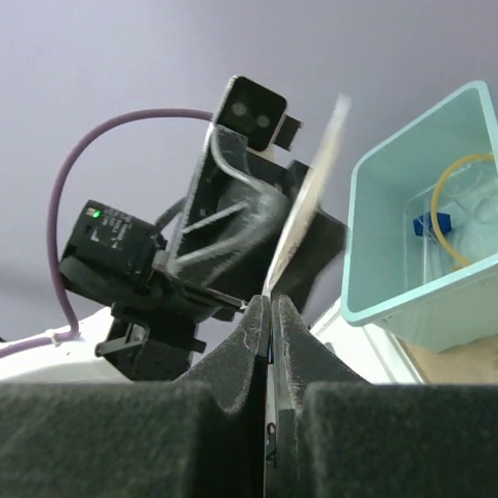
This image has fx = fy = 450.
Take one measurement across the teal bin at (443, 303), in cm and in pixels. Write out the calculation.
Actual size: about 29.5 cm
Edge pixels: (402, 130), (465, 343)
Apparent size = sqrt((465 - 402)^2 + (343 - 130)^2) = 222 px
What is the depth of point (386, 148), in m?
0.638
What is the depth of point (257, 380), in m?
0.079
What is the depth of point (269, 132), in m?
0.308
